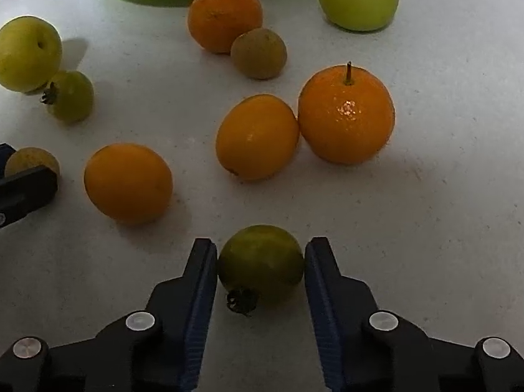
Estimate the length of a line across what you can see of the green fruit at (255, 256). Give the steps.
Physical size ≈ 2.7 cm
Edge pixels: (244, 228), (274, 304)
Size in the image = sqrt((274 - 244)^2 + (304 - 228)^2) = 82 px
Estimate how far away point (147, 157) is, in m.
0.145
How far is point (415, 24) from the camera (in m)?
0.222
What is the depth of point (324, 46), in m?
0.215
